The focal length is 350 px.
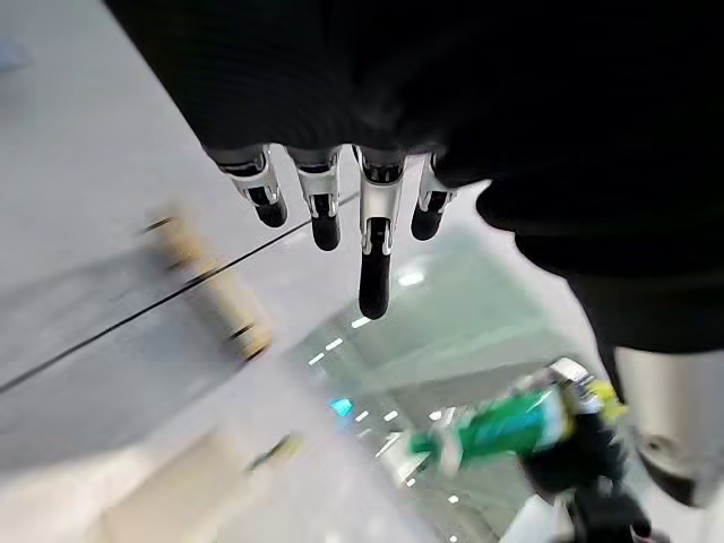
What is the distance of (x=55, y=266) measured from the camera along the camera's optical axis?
542 mm

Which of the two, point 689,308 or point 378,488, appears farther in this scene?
point 378,488

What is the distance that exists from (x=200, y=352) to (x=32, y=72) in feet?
1.91

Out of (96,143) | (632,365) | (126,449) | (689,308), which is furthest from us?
(96,143)

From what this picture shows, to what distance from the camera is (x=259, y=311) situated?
25.49 inches

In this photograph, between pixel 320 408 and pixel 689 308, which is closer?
pixel 689 308

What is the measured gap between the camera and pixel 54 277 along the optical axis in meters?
0.54

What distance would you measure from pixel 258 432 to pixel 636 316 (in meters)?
0.56

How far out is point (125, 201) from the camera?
0.61 meters

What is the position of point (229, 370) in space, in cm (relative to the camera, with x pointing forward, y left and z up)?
(59.3, 23.3, -13.1)

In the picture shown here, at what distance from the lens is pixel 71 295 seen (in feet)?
1.76

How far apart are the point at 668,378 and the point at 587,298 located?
0.347 feet

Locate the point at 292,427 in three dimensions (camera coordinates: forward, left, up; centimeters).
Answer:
(60.4, 13.0, -22.9)

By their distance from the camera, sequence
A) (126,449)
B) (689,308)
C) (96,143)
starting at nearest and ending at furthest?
(689,308), (126,449), (96,143)

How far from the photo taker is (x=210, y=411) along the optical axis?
0.56 meters

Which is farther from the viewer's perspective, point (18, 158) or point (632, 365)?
point (18, 158)

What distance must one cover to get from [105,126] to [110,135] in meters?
0.02

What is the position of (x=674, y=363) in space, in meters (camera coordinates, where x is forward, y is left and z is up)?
(0.184, -0.159, -0.037)

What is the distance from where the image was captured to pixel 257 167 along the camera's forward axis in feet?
0.39

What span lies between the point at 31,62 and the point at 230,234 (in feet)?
1.49

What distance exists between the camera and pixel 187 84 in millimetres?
57

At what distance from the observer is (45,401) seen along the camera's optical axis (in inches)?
19.13

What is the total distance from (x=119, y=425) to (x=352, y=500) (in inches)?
14.91
